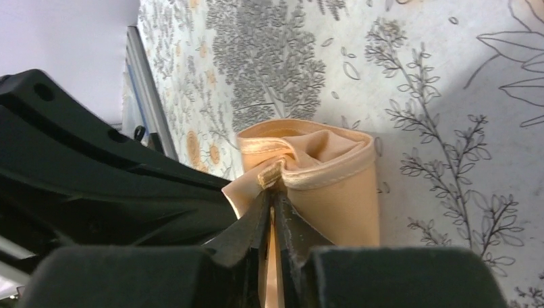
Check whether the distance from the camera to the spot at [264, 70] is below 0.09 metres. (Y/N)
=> N
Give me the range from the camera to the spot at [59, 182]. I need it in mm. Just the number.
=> 109
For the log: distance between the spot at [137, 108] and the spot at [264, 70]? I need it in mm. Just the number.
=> 395
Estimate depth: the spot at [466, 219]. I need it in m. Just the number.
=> 0.100
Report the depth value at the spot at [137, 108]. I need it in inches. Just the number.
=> 20.0
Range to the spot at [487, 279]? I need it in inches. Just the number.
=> 1.2
